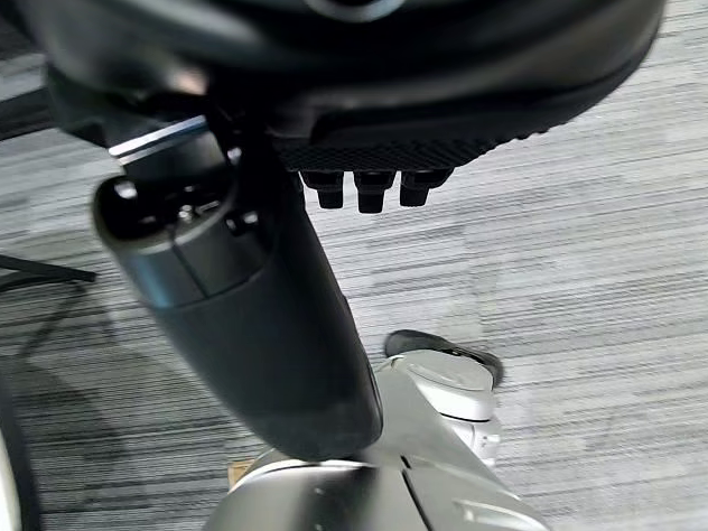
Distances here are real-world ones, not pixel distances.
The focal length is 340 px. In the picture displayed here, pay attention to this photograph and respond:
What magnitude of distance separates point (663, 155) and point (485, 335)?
453 mm

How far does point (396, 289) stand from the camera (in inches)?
24.13

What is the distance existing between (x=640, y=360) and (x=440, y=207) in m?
0.411

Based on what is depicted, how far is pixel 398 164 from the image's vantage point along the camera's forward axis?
0.078m

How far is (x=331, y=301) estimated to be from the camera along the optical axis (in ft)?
0.229

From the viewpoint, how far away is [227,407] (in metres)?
0.072

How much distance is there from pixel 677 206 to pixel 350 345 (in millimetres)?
764

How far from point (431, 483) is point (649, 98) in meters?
0.828

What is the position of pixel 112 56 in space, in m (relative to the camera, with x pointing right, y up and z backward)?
(-0.033, 0.028, -0.046)

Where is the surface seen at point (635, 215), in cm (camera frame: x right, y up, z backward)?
(48.8, 8.6, -59.0)

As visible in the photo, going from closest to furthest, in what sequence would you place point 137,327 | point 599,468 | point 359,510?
point 359,510 → point 599,468 → point 137,327

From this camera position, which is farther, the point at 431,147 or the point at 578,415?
the point at 578,415

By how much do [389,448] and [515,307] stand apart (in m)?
0.540

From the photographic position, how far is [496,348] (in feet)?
1.884

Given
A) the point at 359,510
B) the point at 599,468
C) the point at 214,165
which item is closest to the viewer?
the point at 214,165

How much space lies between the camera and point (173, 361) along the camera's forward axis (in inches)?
25.19

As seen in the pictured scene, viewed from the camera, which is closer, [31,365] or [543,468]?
[543,468]

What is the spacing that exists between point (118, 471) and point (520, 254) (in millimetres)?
832

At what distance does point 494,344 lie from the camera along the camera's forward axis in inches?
22.67

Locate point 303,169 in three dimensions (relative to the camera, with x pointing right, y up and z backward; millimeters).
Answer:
(-12, 22, -80)

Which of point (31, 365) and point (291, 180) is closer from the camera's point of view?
point (291, 180)

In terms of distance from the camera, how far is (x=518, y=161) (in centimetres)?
63.3

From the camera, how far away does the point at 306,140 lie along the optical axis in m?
0.062
